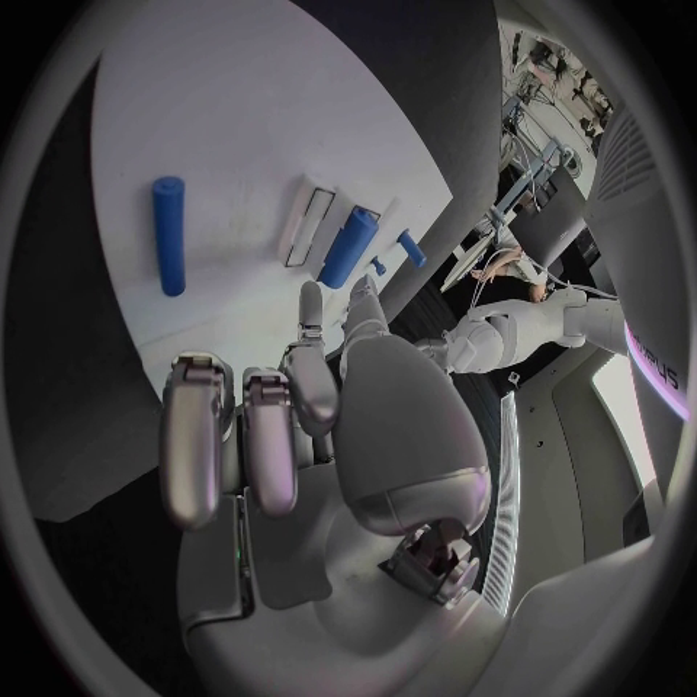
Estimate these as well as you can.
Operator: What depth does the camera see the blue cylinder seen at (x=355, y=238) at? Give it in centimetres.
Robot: 14.4 centimetres
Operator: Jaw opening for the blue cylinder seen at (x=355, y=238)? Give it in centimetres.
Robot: 2.3 centimetres
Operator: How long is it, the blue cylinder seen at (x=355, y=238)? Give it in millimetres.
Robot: 61 millimetres
